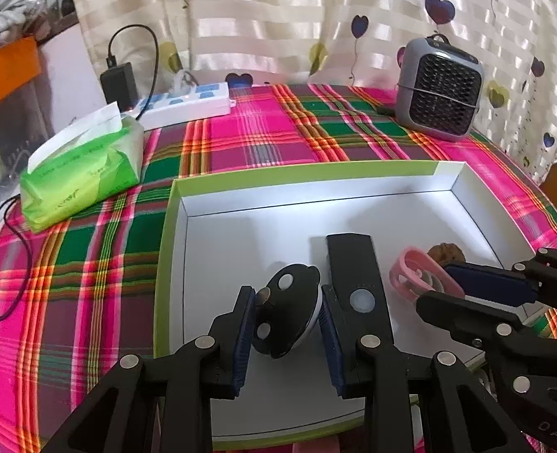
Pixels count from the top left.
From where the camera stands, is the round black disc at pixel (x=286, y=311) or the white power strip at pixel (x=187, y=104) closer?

the round black disc

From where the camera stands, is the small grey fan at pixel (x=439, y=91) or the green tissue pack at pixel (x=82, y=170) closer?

the green tissue pack

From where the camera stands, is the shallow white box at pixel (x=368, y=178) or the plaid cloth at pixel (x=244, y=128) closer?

the shallow white box

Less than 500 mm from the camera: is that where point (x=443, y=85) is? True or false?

true

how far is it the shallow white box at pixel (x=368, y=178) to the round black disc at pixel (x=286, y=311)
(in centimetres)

12.1 cm

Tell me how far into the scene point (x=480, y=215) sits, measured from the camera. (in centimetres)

17.2 cm

